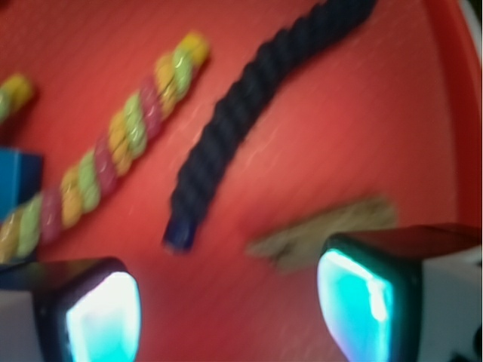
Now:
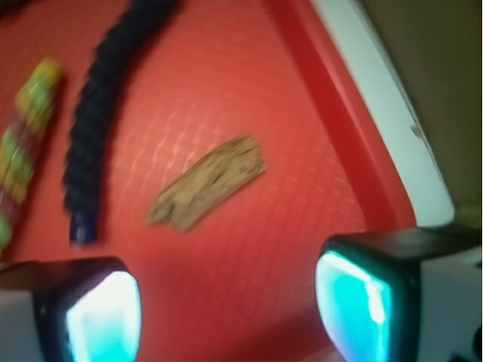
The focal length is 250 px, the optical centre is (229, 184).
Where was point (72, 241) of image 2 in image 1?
[165, 241]
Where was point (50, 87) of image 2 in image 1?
[193, 67]
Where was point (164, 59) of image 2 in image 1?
[318, 81]
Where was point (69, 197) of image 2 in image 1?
[182, 195]
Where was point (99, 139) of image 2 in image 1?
[233, 147]
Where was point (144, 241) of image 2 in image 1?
[231, 260]
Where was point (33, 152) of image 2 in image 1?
[154, 131]
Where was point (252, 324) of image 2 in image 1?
out of view
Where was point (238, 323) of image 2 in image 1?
out of view
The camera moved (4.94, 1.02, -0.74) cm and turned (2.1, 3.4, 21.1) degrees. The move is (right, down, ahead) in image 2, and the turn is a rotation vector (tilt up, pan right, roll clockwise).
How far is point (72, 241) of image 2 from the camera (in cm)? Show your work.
In image 1: (165, 241)
Lens distortion: too large to triangulate
Estimated depth ≈ 10.9 cm
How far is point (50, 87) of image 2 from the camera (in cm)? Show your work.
In image 1: (193, 67)
Lens distortion: too large to triangulate
Estimated depth ≈ 11.3 cm
